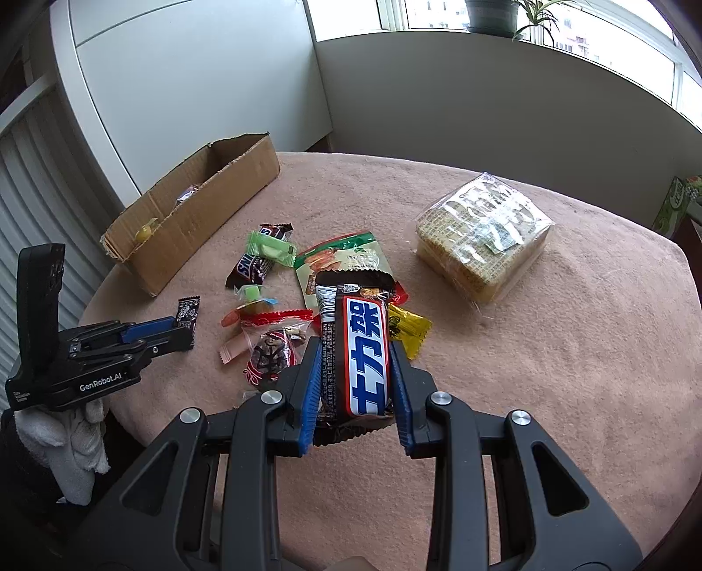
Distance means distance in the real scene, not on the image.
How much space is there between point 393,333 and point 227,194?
251 millimetres

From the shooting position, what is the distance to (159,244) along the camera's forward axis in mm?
226

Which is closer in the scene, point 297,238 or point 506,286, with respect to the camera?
point 506,286

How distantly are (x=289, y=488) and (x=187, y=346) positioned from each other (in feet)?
0.455

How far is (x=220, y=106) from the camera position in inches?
16.91

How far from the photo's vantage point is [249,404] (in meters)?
0.071

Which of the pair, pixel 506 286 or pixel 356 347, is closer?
pixel 356 347

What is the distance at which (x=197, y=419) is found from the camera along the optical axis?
6.2 centimetres

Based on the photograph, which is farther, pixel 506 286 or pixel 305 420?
pixel 506 286

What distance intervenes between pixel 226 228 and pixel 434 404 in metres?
0.302

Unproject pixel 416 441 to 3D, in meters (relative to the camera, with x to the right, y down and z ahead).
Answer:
(0.018, 0.045, 0.063)

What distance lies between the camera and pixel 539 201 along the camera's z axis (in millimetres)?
243

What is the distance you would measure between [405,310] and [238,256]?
7.07 inches

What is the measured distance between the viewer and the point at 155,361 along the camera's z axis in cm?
18.9

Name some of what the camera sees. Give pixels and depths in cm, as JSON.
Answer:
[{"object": "brown chocolate bar", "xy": [357, 352], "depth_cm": 10.0}]

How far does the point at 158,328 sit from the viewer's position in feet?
0.610

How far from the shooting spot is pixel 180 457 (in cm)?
4.7

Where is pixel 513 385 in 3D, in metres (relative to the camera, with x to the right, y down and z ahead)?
(0.102, 0.068, 0.139)
